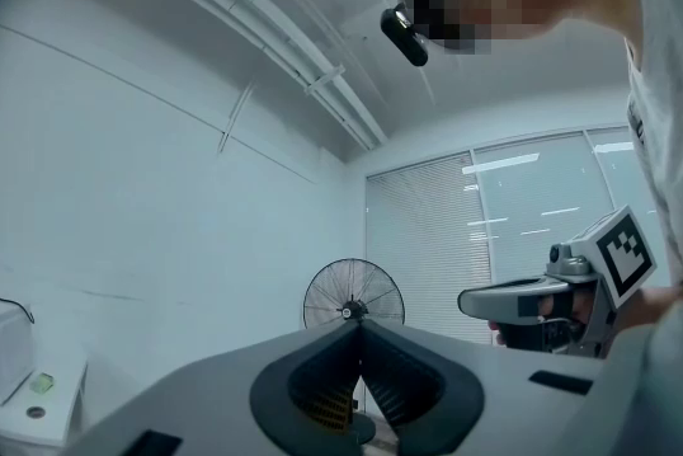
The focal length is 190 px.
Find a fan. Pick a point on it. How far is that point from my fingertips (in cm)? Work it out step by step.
Where the fingertips would meet: pixel (374, 317), depth ≈ 11.0 cm
Fan: pixel (352, 290), depth ≈ 145.6 cm
Forward = object depth − fingertip depth = 145.6 − 11.0 = 134.6 cm
Right of the fingertips ≈ -7.5 cm
Down from the fingertips ≈ 42.0 cm
Distance = √(forward² + right² + down²) = √(134.6² + (-7.5)² + 42.0²) = 141.2 cm
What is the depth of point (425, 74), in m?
2.113
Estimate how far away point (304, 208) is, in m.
1.714
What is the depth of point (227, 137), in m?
1.130
